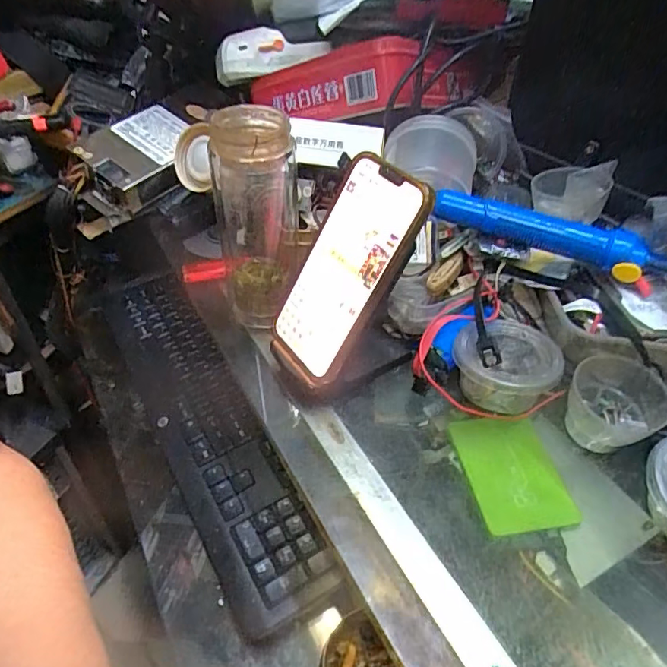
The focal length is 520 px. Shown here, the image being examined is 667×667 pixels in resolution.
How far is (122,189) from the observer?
1.825ft

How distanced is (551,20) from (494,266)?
226 mm

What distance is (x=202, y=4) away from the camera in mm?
597

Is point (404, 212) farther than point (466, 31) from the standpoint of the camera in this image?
No

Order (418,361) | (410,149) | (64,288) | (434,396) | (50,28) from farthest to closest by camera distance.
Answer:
(50,28), (64,288), (410,149), (434,396), (418,361)

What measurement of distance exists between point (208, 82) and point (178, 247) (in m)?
0.24

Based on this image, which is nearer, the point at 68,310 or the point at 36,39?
the point at 68,310

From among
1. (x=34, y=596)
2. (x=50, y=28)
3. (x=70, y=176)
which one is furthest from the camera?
(x=50, y=28)

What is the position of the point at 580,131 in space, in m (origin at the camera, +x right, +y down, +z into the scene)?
(0.222, -0.182, 0.464)

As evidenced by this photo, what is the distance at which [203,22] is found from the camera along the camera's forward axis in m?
0.61

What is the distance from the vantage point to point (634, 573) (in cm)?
39.8

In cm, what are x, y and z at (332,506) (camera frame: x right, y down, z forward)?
(-0.1, 11.4, 34.0)

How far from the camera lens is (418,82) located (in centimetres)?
49.3

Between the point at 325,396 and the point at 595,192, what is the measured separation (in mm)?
288

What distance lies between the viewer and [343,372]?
401 millimetres

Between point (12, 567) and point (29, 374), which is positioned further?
point (29, 374)

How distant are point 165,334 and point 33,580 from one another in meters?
0.38

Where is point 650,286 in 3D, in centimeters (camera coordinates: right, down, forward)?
(25.3, -3.7, 41.2)

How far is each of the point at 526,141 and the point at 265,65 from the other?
28.4 centimetres

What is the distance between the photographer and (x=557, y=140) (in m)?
0.48

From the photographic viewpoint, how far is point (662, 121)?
406 millimetres

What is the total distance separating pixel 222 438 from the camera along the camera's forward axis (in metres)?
0.50

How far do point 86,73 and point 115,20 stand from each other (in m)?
0.13
